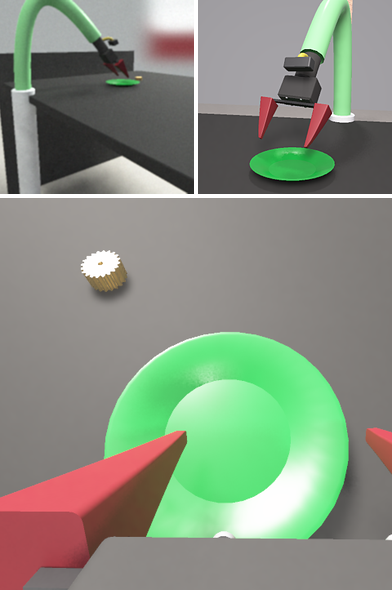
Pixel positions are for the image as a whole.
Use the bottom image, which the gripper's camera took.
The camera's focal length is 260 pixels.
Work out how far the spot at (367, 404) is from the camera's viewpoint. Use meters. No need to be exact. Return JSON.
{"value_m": 0.19}
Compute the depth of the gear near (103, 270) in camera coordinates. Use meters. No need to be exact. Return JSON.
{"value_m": 0.27}
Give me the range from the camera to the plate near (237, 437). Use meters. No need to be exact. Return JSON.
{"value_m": 0.19}
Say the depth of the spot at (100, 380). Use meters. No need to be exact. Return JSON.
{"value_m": 0.24}
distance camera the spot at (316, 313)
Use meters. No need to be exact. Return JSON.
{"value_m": 0.23}
